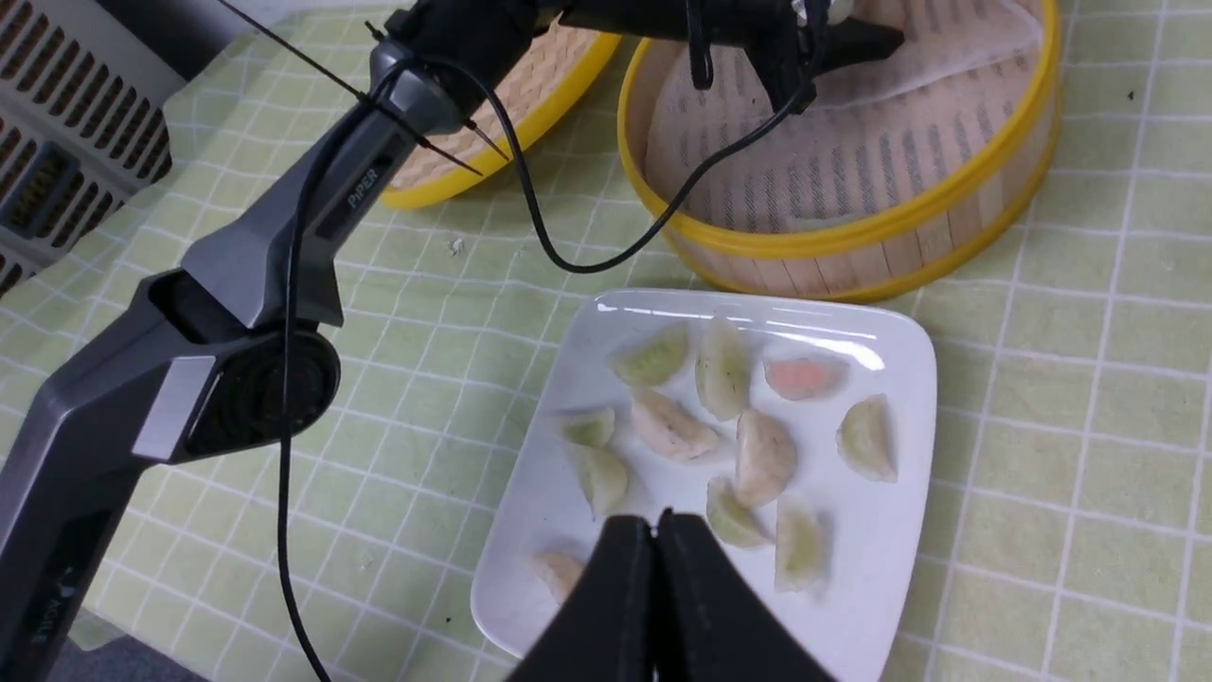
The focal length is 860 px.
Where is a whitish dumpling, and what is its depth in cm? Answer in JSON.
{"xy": [768, 457], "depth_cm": 47.6}
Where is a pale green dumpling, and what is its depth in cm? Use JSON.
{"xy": [650, 361], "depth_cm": 52.7}
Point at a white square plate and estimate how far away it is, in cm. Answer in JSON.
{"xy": [844, 621], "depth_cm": 43.2}
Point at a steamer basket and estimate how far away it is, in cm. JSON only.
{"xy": [868, 259], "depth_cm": 47.4}
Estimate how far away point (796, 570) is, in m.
0.446
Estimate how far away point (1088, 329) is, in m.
0.454
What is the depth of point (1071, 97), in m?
0.522
